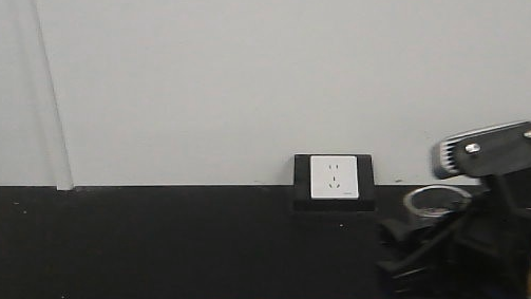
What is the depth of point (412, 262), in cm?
34.3
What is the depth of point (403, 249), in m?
0.358
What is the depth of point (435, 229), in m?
0.361
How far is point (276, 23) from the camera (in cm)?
87.8
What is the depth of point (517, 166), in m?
0.320
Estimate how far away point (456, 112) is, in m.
0.947
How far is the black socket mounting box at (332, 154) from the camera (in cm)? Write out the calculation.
Actual span ≈ 14.5 cm
Opposite edges: (294, 155), (371, 153)
Span in pixels = sqrt((371 - 294)^2 + (155 - 153)^2) = 77 px
Focal length ≈ 520 px
Distance from the camera = focal length * actual span / span in pixels = 520 * 14.5 / 77 = 97.9 cm
